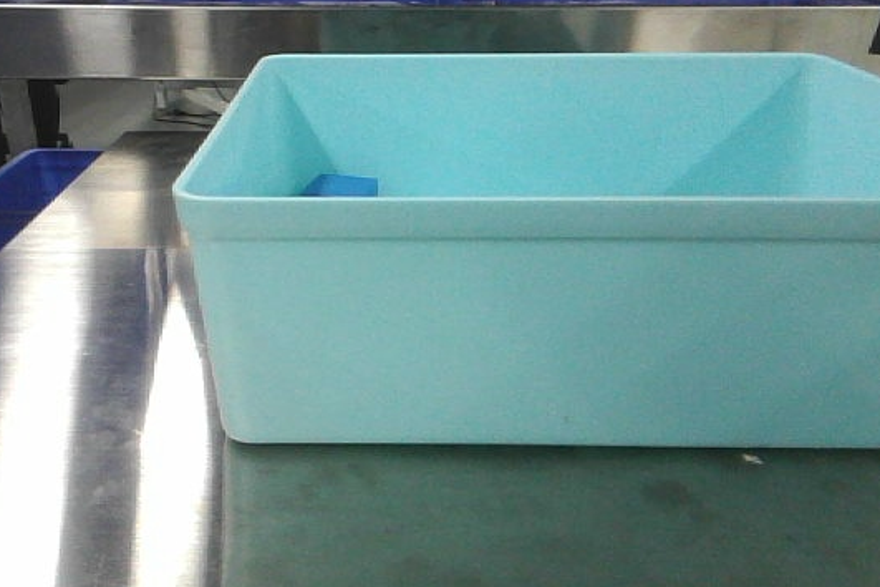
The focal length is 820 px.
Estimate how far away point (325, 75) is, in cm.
47.6
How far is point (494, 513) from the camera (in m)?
0.308
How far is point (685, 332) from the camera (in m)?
0.278
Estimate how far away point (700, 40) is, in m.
0.649
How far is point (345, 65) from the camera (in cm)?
47.6
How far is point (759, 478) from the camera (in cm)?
30.0
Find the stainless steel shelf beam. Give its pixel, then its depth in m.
(67, 42), 0.663 m
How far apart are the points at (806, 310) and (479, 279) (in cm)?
11.0
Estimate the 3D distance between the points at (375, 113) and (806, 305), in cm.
27.4
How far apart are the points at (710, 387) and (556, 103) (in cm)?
23.3
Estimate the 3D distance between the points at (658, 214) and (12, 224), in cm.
109.8
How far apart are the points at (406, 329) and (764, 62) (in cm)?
31.9
